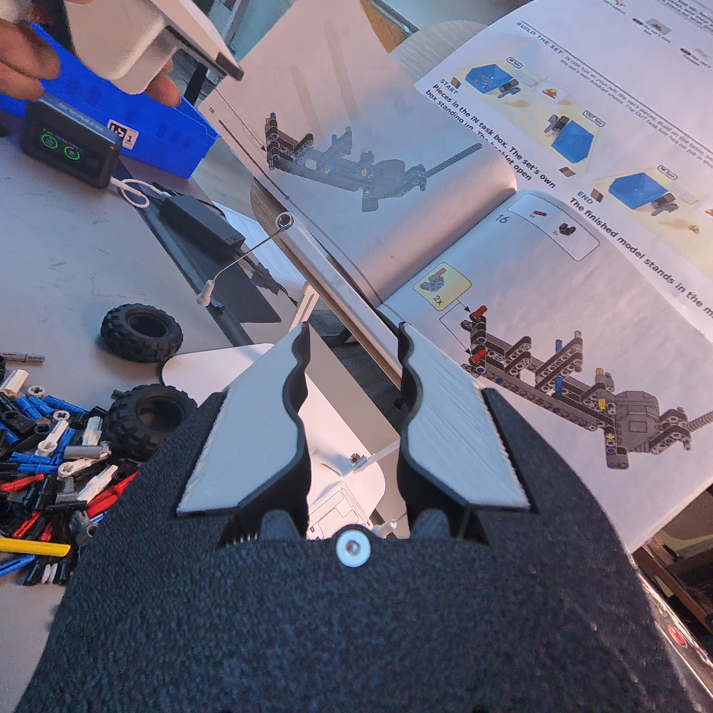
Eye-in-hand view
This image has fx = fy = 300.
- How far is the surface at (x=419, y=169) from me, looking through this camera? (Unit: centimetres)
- Its depth is about 20.1 centimetres.
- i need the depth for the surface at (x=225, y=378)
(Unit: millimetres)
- Roughly 293 millimetres.
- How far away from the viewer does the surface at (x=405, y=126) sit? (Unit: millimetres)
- About 213 millimetres from the camera.
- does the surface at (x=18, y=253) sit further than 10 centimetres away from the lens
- yep
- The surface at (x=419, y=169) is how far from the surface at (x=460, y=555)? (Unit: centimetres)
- approx 22.1 centimetres
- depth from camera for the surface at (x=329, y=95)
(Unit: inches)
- Around 8.6 inches.
